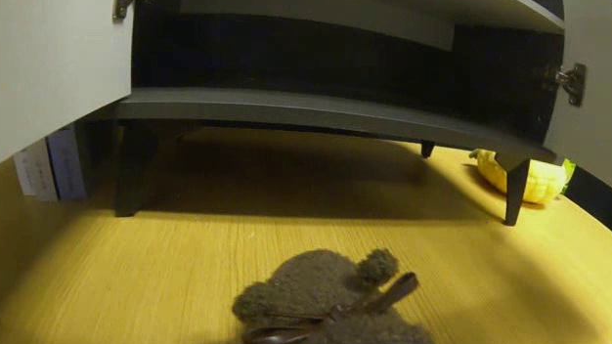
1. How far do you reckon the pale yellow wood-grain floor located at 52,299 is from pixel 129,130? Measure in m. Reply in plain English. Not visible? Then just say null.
The actual distance between the pale yellow wood-grain floor located at 52,299 and pixel 129,130 is close to 0.173 m.
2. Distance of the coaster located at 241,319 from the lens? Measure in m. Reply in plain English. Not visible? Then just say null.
null
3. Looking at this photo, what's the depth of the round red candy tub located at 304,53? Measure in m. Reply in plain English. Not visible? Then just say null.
null
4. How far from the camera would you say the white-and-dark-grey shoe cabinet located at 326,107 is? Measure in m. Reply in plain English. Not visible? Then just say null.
From the lens, the white-and-dark-grey shoe cabinet located at 326,107 is about 0.259 m away.
